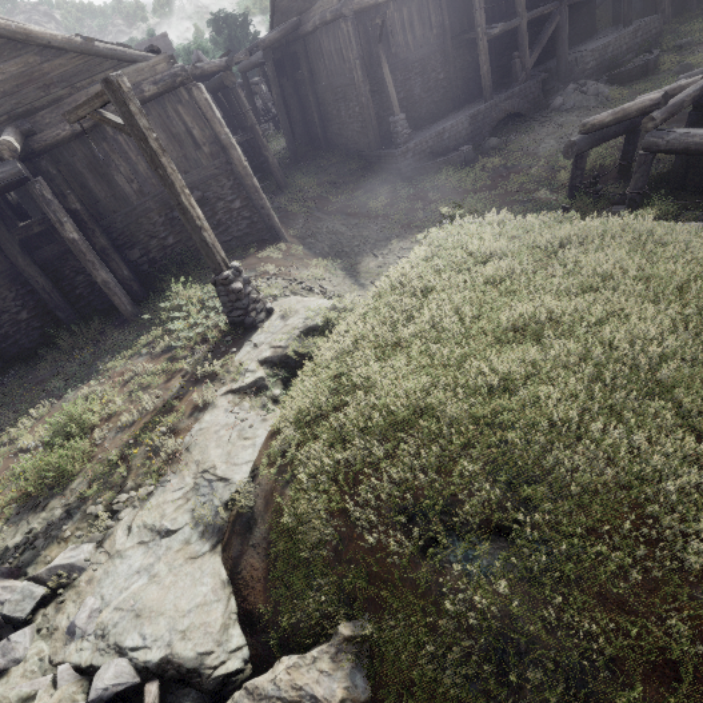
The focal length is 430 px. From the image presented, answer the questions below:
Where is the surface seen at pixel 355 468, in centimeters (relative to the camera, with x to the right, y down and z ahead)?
(5, 136, 486)

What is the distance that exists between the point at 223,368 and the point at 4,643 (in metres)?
4.92

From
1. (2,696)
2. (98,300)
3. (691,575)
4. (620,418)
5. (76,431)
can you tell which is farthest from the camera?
(98,300)

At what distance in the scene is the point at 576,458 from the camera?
3.72m

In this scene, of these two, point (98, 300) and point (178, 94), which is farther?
point (98, 300)

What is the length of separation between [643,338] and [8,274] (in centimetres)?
1545

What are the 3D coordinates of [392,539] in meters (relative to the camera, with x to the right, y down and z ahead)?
(0.41, 1.87, 4.15)

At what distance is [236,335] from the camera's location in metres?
9.25

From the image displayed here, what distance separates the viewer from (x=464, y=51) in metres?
21.5

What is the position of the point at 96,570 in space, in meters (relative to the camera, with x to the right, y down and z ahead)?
(-3.21, 2.77, 5.23)

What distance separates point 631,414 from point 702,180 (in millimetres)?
13464

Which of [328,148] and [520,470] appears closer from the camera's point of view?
[520,470]

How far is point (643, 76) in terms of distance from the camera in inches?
833

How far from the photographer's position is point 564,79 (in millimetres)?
22069

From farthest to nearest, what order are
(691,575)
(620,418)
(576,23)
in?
(576,23)
(620,418)
(691,575)

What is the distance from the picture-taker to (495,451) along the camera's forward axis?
4.13m

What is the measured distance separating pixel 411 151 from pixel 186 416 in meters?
16.6

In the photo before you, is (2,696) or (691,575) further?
(2,696)

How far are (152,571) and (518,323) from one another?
5.43 m

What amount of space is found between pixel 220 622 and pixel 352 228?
595 inches

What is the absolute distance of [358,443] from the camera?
16.2ft

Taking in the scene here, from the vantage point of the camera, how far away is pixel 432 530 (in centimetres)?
403

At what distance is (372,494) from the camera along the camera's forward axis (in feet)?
14.9
